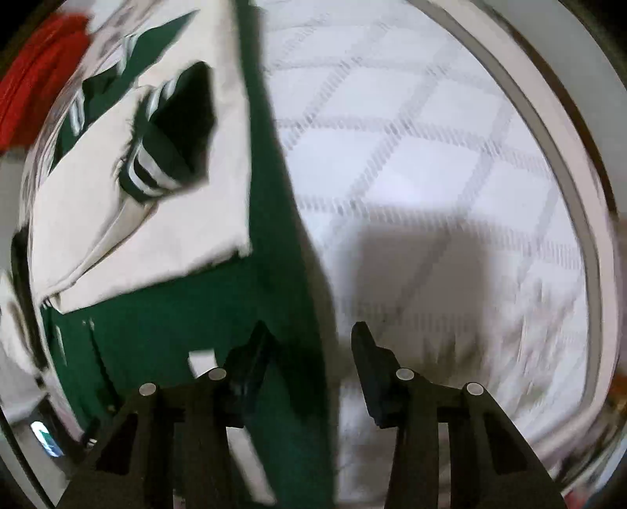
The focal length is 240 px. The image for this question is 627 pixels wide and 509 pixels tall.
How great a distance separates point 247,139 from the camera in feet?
0.442

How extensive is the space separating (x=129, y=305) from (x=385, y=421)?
8.58 inches

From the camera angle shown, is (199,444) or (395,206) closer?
(199,444)

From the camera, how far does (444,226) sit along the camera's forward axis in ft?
0.378

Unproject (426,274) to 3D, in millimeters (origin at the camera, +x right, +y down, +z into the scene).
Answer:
(62, 5, 120)

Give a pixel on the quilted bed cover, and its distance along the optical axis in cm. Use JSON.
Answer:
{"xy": [431, 176], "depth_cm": 11.5}

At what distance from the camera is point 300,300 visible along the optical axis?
0.135 metres

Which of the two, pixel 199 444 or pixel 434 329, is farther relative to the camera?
pixel 434 329

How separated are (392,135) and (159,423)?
0.544 ft

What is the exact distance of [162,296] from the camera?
160mm

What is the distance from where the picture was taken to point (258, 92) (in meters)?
0.139

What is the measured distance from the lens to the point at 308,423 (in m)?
0.134

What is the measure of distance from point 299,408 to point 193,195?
160mm

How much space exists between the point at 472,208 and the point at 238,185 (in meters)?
0.138

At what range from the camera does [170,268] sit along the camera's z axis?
0.521 ft

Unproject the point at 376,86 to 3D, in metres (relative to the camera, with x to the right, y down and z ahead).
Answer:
(0.041, -0.114, 0.119)

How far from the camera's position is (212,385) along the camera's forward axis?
0.066 meters

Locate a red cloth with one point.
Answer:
(35, 78)
